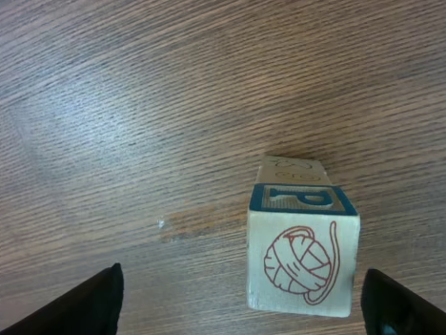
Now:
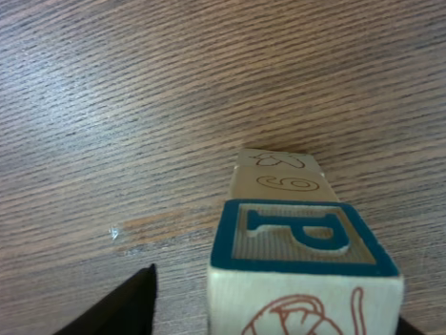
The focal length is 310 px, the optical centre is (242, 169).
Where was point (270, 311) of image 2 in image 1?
[283, 236]
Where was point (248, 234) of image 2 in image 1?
[270, 199]
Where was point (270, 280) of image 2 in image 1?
[283, 217]
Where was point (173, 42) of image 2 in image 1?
[213, 75]
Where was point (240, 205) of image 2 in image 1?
[265, 186]
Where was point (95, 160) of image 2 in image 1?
[149, 165]
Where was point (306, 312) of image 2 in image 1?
[304, 237]
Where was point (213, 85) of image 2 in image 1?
[243, 107]
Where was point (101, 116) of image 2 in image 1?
[156, 131]
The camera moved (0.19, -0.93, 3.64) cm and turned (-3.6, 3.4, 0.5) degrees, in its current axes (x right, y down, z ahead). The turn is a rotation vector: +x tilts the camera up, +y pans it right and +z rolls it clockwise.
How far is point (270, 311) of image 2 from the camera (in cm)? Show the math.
Match in image 1: (283, 236)
Lens distortion: small
With the camera's turn undone = (283, 236) rotated by (3.6, -3.4, -0.5) degrees = (265, 215)
Parallax in y = 215 − 311 = -96 px
Pixels from centre = 215 − 169 = 46 px
Depth = (focal length × move down − pixels from centre × move ahead) / parallax = (310 × (-0.93) − 46 × 3.64) / (-96) = (-288.3 − 167.44) / (-96) = -455.74 / (-96) = 4.7 cm
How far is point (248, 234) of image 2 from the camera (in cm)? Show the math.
Match in image 1: (270, 199)
Lens distortion: small
With the camera's turn undone = (270, 199) rotated by (3.6, -3.4, -0.5) degrees = (252, 179)
Parallax in y = 179 − 234 = -55 px
Pixels from centre = 179 − 169 = 10 px
Depth = (focal length × move down − pixels from centre × move ahead) / parallax = (310 × (-0.93) − 10 × 3.64) / (-55) = (-288.3 − 36.4) / (-55) = -324.7 / (-55) = 5.9 cm
